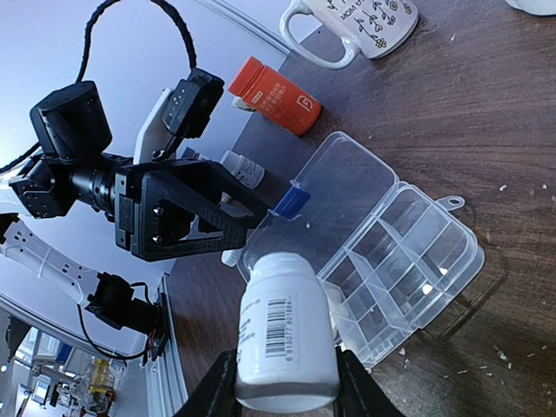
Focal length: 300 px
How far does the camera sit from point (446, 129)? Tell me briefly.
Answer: 159 millimetres.
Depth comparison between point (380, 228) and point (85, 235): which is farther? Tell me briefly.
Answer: Point (85, 235) is the more distant one.
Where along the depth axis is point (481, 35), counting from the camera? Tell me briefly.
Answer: Point (481, 35) sits about 157 millimetres away.
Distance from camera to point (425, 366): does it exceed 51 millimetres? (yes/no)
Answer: yes
